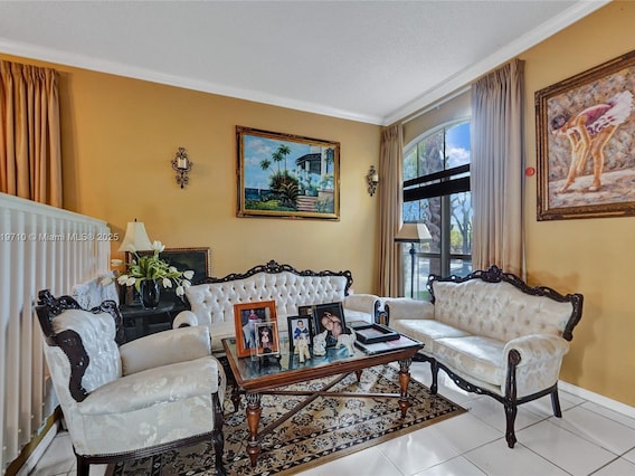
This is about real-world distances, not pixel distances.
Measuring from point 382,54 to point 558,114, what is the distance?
1.79m

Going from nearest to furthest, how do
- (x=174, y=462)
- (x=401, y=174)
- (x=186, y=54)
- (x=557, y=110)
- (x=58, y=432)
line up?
(x=174, y=462) → (x=58, y=432) → (x=557, y=110) → (x=186, y=54) → (x=401, y=174)

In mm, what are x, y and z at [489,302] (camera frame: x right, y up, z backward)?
(1618, -603, -2699)

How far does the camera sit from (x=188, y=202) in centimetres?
384

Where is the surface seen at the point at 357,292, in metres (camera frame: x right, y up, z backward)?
(0.66, -0.88, -4.80)

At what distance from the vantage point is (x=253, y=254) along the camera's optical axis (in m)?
4.15

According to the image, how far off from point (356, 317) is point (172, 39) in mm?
3434

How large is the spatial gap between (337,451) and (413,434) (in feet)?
1.83

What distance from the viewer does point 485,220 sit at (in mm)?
3158

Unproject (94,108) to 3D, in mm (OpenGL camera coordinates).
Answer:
(-2493, 1453, -3483)

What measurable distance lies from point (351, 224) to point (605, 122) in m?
3.13

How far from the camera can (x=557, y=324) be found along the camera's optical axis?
2168mm

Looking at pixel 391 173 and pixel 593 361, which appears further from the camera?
pixel 391 173

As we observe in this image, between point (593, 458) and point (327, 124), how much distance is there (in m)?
4.45

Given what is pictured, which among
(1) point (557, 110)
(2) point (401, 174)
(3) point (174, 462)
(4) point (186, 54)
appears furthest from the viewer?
(2) point (401, 174)

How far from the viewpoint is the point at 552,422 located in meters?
2.09

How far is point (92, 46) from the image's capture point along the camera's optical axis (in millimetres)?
3173

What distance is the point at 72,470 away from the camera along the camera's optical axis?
1825 mm

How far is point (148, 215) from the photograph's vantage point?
368 cm

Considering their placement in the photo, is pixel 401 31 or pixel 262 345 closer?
pixel 262 345

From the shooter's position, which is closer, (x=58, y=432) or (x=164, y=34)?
(x=58, y=432)

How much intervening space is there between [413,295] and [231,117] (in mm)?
3579

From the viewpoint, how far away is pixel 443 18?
2556mm
